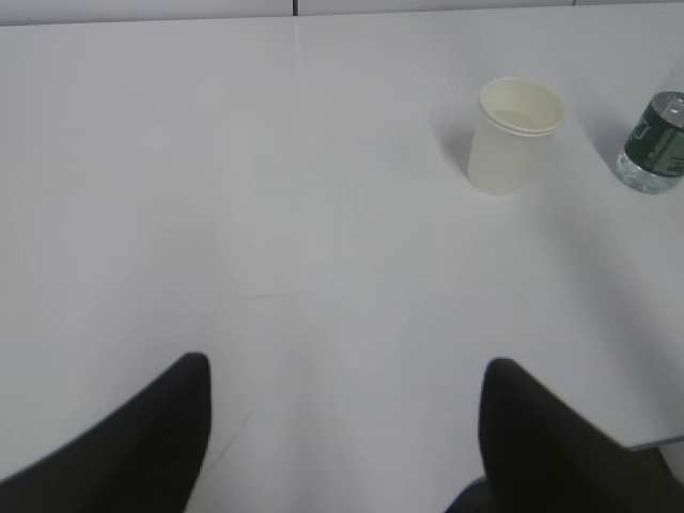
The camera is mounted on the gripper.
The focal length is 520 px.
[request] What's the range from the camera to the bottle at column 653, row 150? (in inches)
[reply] 18.6 in, roughly.
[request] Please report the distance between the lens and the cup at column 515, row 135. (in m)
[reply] The depth is 0.426 m.
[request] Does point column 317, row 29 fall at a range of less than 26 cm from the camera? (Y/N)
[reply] N.
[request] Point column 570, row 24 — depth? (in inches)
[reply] Maybe 27.7 in.
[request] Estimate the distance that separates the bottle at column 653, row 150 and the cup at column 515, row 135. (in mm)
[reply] ~144 mm
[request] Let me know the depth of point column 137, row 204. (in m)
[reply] 0.450 m or so.
